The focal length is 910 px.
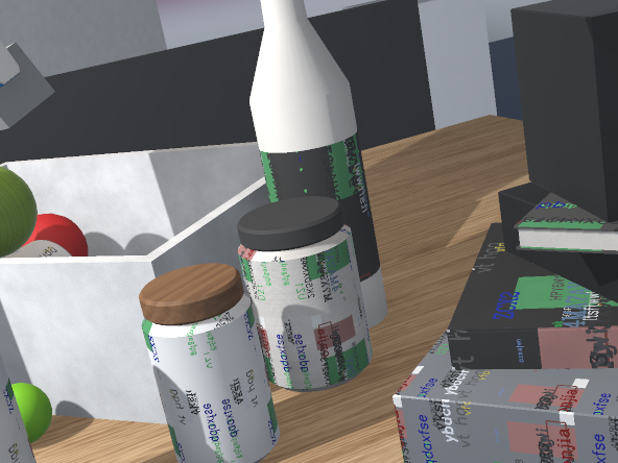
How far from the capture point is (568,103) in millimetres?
436

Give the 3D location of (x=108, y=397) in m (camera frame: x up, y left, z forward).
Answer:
(-0.116, 0.140, 0.637)

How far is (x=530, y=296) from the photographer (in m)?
0.484

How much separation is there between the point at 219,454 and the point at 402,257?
354 millimetres

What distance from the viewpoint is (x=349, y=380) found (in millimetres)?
629

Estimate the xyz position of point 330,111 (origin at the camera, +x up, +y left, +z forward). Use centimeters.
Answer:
(8.6, -1.5, 65.5)

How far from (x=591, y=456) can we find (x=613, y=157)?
5.37 inches

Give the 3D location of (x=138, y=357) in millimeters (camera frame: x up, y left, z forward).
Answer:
(-84, 114, 611)

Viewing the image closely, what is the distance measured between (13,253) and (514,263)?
1.553 ft

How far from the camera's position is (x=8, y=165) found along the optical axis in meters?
0.992

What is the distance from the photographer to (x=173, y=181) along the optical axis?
0.908 metres

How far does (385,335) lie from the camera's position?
692 millimetres

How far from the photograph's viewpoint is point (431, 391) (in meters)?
0.453

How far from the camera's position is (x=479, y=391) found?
1.457ft

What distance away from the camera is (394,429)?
0.562 meters
